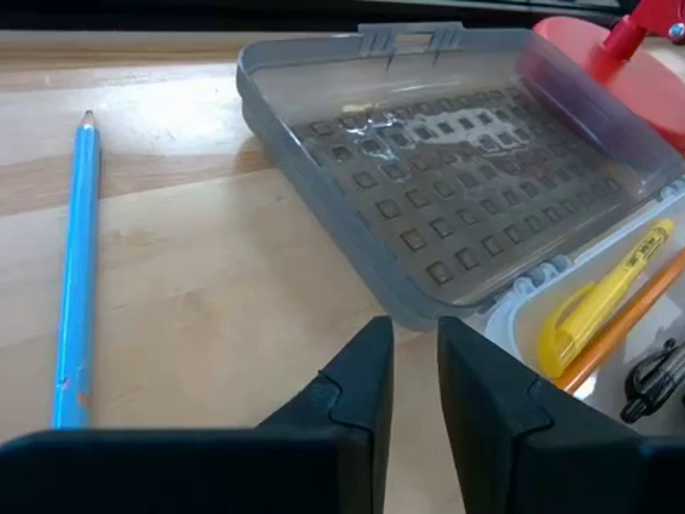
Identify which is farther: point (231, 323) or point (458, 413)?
point (231, 323)

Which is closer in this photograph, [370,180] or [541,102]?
[370,180]

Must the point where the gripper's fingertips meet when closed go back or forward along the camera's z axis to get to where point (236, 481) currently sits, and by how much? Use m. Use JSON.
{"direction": "back", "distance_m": 0.073}

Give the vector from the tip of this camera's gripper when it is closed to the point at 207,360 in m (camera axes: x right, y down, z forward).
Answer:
(-0.057, 0.010, 0.028)

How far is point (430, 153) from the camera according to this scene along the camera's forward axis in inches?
8.72

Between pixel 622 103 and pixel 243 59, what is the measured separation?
215 mm

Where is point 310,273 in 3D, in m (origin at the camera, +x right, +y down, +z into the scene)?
(-0.011, 0.006, 0.165)

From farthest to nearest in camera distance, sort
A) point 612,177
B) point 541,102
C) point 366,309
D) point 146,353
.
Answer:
point 541,102 > point 612,177 > point 366,309 > point 146,353

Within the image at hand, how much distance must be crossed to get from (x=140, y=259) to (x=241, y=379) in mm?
51

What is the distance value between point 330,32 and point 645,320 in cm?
23.2

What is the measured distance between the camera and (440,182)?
0.211 meters

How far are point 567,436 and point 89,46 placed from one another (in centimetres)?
23.1

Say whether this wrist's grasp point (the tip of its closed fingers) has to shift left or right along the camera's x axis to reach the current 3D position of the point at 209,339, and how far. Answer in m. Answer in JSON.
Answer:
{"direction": "left", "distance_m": 0.058}

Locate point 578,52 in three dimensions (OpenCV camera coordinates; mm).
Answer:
(165, -143, 309)

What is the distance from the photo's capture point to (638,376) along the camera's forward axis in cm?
16.8

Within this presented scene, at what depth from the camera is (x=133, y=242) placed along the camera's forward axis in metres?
0.153

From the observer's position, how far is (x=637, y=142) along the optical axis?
254 mm

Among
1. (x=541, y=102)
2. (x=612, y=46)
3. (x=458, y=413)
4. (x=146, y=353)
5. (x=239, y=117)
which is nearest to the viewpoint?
(x=458, y=413)

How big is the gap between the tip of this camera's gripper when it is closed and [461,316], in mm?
40

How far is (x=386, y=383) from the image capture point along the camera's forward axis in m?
0.075

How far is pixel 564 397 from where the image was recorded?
0.065m

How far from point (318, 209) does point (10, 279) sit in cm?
9.3

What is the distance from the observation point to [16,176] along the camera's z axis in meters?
0.156

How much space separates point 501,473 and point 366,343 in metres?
0.033

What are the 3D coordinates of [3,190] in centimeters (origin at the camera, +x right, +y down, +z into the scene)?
(-10.5, -2.1, 15.1)

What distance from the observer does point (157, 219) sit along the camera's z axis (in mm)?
161

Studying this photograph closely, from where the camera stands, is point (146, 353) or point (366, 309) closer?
point (146, 353)
